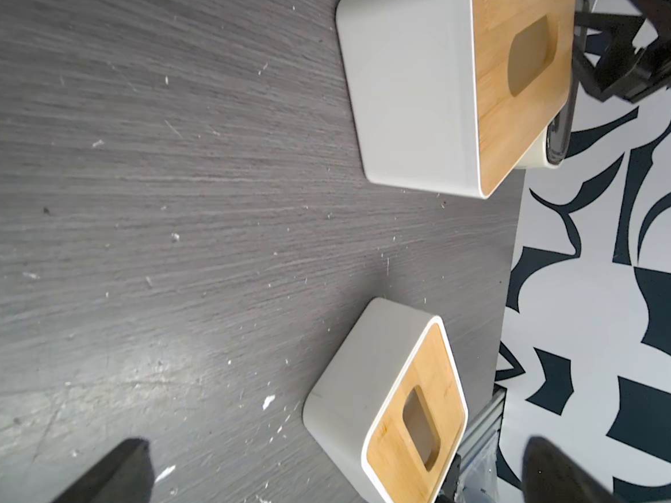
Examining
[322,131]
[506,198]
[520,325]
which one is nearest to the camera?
[322,131]

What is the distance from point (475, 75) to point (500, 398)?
0.67 metres

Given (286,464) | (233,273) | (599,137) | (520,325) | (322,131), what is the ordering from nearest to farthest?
(233,273)
(322,131)
(286,464)
(599,137)
(520,325)

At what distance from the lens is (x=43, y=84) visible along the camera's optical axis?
0.14m

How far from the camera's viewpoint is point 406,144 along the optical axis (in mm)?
265

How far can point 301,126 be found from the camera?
0.25 metres

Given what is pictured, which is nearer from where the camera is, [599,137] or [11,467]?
[11,467]

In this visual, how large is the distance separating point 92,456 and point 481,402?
60.5 cm

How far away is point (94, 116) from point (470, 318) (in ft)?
1.68

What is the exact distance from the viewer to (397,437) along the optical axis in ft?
0.99

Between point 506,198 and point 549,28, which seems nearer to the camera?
point 549,28

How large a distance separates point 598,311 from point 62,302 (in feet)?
2.42

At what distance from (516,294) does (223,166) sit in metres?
0.66

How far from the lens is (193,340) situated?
8.43 inches

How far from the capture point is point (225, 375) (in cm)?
23.6

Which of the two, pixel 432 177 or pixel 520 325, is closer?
pixel 432 177

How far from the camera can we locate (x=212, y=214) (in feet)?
0.69

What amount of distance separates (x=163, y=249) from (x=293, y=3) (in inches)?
6.06

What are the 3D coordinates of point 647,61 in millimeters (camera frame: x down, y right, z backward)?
(-137, 239, -300)

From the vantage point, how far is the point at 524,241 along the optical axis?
2.334ft

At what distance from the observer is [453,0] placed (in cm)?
20.3

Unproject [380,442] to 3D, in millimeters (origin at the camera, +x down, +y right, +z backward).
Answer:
(128, 32, -280)

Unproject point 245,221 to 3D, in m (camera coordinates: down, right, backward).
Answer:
(-0.017, -0.053, -0.227)
